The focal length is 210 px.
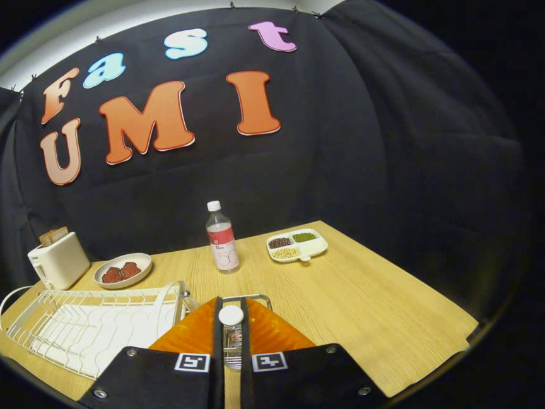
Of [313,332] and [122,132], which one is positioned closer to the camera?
[313,332]

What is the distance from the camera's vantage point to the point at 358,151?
0.736m

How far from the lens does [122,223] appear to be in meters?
0.615

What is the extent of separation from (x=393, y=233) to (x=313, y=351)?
0.969 meters

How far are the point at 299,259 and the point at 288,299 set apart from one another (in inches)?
5.63

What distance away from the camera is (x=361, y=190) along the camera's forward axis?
77.2 centimetres

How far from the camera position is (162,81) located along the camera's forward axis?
1.768 feet

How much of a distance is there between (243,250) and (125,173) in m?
0.513

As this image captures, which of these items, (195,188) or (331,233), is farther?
(195,188)

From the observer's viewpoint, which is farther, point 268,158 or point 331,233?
point 268,158

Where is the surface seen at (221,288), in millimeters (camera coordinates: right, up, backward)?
(-101, -202, -389)

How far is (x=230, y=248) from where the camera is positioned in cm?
43.2

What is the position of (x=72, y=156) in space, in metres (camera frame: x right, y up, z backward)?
(-0.762, 0.240, -0.504)

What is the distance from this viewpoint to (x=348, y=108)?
0.694 meters

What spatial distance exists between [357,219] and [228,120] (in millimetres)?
648

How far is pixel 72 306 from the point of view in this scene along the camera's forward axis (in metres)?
0.244

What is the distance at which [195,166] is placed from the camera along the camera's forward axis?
63.9 centimetres

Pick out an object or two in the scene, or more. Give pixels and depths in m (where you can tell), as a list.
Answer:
- small wire basket (255, 299)
- round orange plate (192, 336): 0.080 m
- shallow bowl (123, 271): 0.442 m
- white wire dish rack (91, 329)
- divided white tray (298, 245): 0.514 m
- white toaster (58, 259): 0.321 m
